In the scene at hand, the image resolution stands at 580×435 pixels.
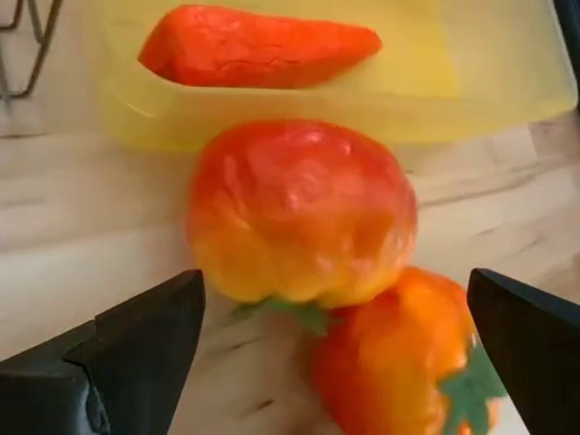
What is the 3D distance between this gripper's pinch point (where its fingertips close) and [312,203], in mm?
25

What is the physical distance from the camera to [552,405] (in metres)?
0.074

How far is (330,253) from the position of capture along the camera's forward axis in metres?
0.112

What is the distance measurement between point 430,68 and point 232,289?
227 millimetres

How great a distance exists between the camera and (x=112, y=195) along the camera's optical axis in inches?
5.90

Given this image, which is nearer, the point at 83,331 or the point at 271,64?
the point at 83,331

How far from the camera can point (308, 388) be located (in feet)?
0.572

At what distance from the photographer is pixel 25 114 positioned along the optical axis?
5.54 inches

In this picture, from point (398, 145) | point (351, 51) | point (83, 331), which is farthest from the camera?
point (398, 145)

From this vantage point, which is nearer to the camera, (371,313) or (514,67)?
(371,313)

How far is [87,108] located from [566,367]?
0.551ft

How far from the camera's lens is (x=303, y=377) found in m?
0.175

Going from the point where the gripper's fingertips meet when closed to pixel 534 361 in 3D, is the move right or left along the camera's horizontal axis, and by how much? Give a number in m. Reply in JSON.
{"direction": "right", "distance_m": 0.038}

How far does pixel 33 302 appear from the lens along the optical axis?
0.130 metres

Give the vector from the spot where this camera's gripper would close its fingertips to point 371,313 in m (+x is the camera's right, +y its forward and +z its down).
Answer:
(0.016, 0.029, 0.014)

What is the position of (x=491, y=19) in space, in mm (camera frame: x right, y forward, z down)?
(138, 263, -135)

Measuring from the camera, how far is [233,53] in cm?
14.8

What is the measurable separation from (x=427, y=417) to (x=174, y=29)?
0.520ft

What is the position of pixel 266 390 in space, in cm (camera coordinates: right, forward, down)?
(-1.0, 16.4, 7.3)

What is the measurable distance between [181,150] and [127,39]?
0.053 metres

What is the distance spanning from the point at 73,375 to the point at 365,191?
9.0cm

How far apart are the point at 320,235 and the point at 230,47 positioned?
3.28 inches

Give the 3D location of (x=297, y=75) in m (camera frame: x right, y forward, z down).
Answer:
(0.004, 0.179, -0.065)

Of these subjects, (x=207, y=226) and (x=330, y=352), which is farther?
(x=330, y=352)

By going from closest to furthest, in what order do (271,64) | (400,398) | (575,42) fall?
(400,398) → (271,64) → (575,42)

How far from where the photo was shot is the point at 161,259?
154 mm

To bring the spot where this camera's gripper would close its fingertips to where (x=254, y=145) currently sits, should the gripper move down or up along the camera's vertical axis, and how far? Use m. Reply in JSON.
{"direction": "up", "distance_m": 0.041}
